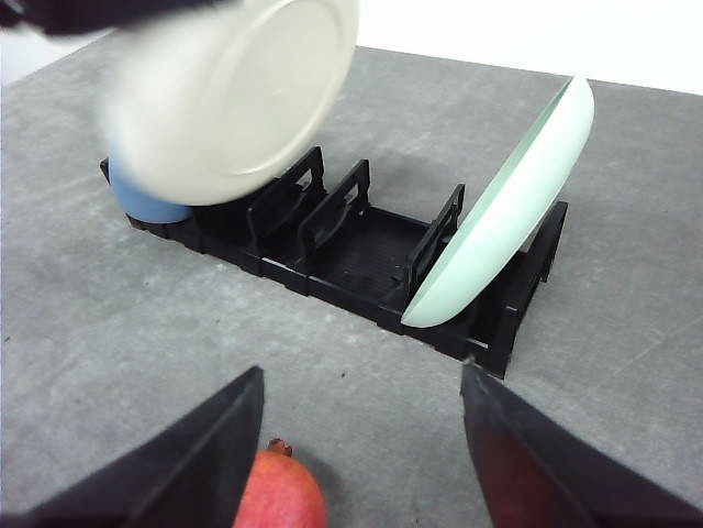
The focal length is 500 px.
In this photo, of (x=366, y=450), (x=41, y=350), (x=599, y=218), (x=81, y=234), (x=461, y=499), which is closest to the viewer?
(x=461, y=499)

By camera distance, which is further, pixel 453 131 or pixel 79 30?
pixel 453 131

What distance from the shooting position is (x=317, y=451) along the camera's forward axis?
0.339m

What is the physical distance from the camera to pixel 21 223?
0.541 m

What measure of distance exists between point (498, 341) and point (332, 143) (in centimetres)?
35.3

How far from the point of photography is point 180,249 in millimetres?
492

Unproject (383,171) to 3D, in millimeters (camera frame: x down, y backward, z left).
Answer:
(-102, -555, -26)

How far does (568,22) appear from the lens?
2.059 feet

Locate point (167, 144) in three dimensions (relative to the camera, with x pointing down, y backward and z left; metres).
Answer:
(-0.065, -0.274, 0.106)

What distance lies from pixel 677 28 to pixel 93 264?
68.6cm

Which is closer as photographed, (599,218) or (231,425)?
(231,425)

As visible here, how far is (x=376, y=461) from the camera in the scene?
1.085ft

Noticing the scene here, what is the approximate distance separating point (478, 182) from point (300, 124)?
0.252 metres

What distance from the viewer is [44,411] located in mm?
376

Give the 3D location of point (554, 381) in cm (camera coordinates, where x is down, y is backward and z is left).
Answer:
(8.5, -36.0, -13.9)

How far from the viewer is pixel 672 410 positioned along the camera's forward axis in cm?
33.7

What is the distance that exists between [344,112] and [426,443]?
45.2 cm

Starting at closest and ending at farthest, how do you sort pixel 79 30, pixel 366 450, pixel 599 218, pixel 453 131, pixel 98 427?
1. pixel 79 30
2. pixel 366 450
3. pixel 98 427
4. pixel 599 218
5. pixel 453 131

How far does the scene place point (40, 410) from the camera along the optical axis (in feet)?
1.237

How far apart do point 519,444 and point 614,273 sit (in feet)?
1.271

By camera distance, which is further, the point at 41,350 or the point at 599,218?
the point at 599,218

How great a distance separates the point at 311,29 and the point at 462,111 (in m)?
0.375

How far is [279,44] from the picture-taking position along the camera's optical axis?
280mm
